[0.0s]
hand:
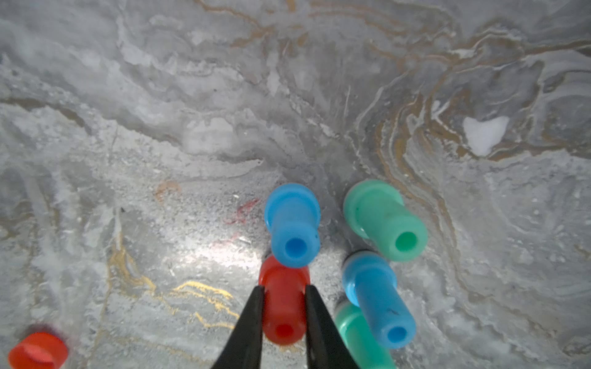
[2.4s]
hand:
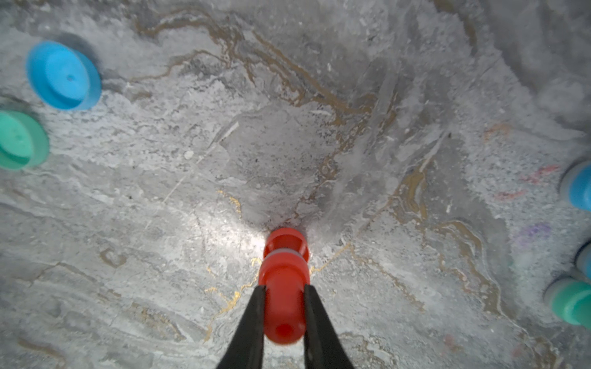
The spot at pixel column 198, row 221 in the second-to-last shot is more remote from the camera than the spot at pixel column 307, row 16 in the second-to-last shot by 22 mm.
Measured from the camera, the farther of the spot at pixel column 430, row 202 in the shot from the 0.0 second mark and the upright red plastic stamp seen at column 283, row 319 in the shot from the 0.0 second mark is the spot at pixel column 430, row 202 in the shot from the 0.0 second mark.
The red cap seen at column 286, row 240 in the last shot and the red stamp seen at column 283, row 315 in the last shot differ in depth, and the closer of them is the red stamp.
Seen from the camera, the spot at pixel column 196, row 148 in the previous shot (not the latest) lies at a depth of 98 mm.
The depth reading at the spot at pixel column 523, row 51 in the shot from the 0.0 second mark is 90 mm.
